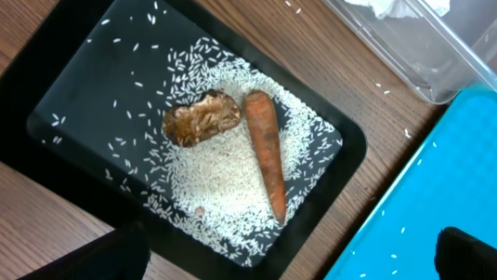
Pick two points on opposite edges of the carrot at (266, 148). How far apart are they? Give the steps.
Actual span: about 12.6 cm
Edges: (256, 91), (281, 224)
Span in pixels = sqrt((281 - 256)^2 + (224 - 91)^2) = 135 px
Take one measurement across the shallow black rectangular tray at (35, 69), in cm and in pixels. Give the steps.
Actual span: about 27.3 cm
Edges: (34, 34), (308, 235)
Span in pixels = sqrt((308 - 34)^2 + (235 - 34)^2) = 340 px
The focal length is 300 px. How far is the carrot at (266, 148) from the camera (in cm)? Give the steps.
Depth = focal length * actual span / span in pixels = 300 * 12.6 / 135 = 28.0 cm
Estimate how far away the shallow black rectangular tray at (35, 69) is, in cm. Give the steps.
Depth = focal length * actual span / span in pixels = 300 * 27.3 / 340 = 24.1 cm
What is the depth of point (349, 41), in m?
0.30
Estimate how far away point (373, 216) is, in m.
0.31
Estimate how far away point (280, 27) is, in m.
0.29
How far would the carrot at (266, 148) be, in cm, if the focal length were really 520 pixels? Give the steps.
Depth = focal length * actual span / span in pixels = 520 * 12.6 / 135 = 48.5 cm
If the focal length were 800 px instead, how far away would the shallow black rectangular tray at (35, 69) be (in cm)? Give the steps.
Depth = focal length * actual span / span in pixels = 800 * 27.3 / 340 = 64.2 cm
